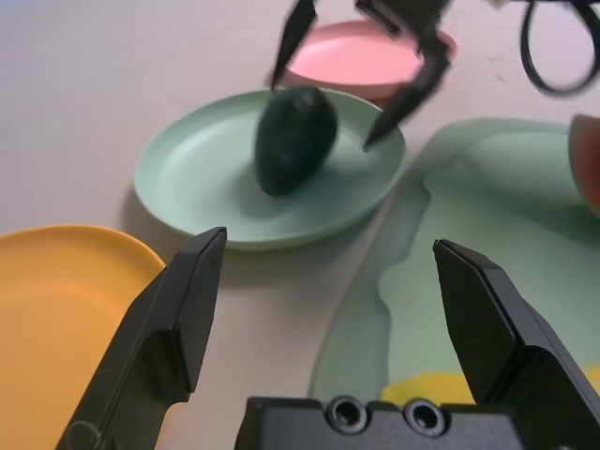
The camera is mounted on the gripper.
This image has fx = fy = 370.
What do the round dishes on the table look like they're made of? They appear to be made of plastic.
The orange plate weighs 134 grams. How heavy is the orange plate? 134 grams
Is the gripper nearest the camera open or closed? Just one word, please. Open
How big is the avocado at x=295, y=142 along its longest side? around 7.6 centimeters
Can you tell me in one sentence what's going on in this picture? A robot gripper hovers over a pale table with colorful dishes, while another dark gripper reaches toward a dark oval object on a light green plate.
